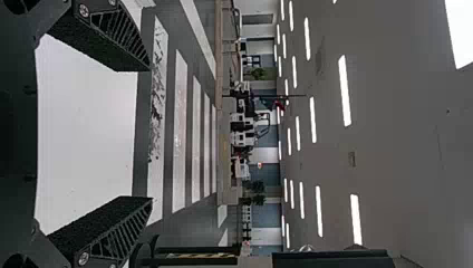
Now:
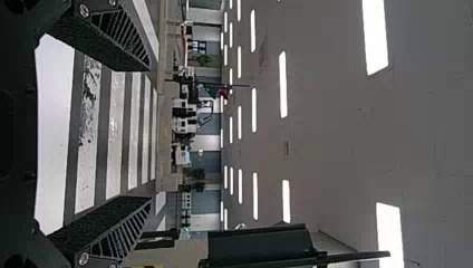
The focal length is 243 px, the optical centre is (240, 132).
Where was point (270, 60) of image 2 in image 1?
[328, 66]
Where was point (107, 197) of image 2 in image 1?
[173, 210]
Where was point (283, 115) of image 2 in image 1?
[347, 123]
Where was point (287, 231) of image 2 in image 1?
[366, 258]
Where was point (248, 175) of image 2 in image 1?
[310, 189]
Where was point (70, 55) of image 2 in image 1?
[134, 78]
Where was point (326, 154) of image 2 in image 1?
[403, 166]
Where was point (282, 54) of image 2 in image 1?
[342, 58]
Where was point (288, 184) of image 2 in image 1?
[357, 200]
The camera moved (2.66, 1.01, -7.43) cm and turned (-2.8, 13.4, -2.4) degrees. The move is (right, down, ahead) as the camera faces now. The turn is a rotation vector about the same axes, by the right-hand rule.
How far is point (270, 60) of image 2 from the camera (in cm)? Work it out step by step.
In image 1: (328, 66)
Lens distortion: small
With the camera's turn undone = (328, 66) rotated by (2.8, -13.4, 2.4) degrees = (271, 60)
Shift in x = 271 − 270 = 1 px, too small to triangulate
Depth by eye ≈ 552.7 cm
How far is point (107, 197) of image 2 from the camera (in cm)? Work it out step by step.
In image 1: (173, 210)
Lens distortion: small
With the camera's turn undone = (173, 210) rotated by (2.8, -13.4, 2.4) degrees = (105, 200)
Shift in y = 200 − 197 = 3 px, too small to triangulate
Depth by eye ≈ 296.3 cm
